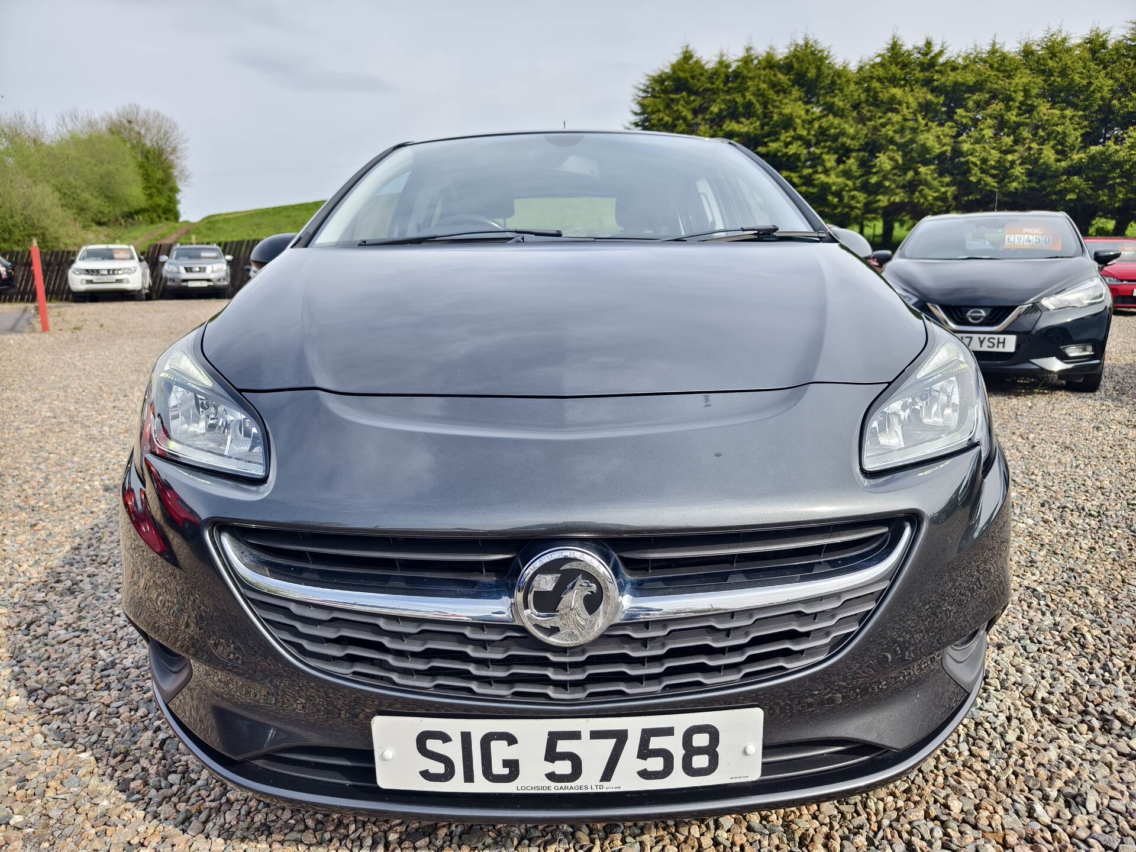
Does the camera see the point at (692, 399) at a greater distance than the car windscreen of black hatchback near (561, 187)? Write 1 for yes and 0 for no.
0
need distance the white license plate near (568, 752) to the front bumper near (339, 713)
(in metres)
approximately 0.37 m
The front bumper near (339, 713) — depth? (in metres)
approximately 1.84 m
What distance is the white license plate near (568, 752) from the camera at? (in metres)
approximately 1.81 m
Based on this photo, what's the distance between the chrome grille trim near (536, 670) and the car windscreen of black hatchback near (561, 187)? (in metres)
approximately 1.60 m
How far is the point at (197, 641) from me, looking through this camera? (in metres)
approximately 1.91 m
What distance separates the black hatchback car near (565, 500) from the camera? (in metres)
approximately 1.77 m
